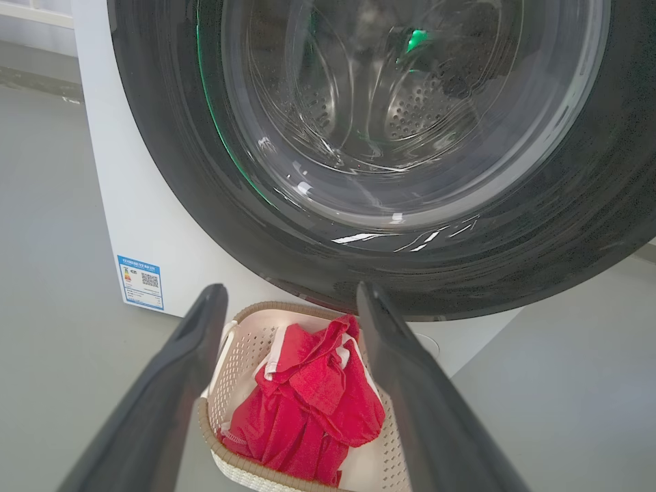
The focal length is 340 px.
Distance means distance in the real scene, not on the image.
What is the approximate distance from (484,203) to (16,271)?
722mm

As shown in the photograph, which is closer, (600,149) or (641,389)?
(600,149)

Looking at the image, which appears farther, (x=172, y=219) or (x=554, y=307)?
(x=554, y=307)

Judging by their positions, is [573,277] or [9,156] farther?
[9,156]

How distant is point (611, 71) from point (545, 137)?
2.84 inches

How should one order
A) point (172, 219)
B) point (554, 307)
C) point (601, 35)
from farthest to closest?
point (554, 307) → point (172, 219) → point (601, 35)

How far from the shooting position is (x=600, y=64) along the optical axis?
0.316 m

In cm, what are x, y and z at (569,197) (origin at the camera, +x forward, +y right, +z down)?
(36.4, 24.6, -5.0)

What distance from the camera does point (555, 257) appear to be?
1.250 feet

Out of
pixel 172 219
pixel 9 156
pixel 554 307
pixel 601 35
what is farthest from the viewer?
pixel 554 307

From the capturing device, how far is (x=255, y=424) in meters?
0.417

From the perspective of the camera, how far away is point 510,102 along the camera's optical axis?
0.368 meters

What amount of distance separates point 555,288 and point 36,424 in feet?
2.153

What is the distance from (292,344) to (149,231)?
0.826 feet

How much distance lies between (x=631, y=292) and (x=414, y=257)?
124.9cm

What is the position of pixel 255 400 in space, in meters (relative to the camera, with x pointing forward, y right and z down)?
(0.447, -0.100, 0.216)

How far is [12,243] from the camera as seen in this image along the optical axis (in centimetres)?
53.3

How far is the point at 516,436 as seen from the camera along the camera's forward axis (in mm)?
617

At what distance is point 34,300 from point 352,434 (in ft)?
1.771

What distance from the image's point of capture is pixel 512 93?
0.364 m

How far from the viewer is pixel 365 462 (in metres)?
0.472

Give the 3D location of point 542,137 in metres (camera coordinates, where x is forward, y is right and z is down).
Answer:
(0.366, 0.220, -0.112)

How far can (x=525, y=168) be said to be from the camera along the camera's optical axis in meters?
0.382
